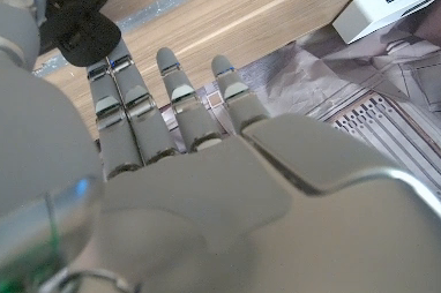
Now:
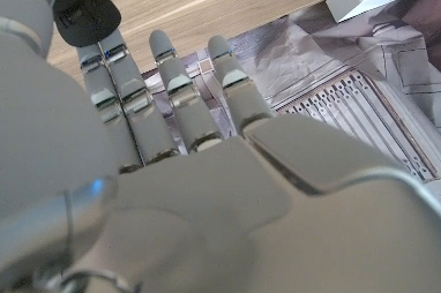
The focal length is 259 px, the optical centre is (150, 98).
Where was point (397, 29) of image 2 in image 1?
[413, 45]
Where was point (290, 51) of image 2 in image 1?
[302, 77]
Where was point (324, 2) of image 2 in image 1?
[331, 25]
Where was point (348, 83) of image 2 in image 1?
[369, 107]
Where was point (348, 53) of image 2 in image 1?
[363, 74]
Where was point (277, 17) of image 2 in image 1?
[284, 44]
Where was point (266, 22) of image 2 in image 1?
[273, 50]
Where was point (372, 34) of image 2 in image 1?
[386, 52]
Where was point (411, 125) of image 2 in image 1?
out of view
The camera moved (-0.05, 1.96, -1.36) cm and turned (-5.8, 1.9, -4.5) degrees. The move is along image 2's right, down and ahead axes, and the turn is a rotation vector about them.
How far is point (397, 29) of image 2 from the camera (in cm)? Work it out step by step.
Match in image 1: (413, 45)
Lens distortion: small, but non-square pixels can throw off triangulation
Depth ≈ 44.3 cm
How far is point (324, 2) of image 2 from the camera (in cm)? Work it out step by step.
Match in image 1: (331, 25)
Lens distortion: small, but non-square pixels can throw off triangulation
Depth ≈ 47.1 cm
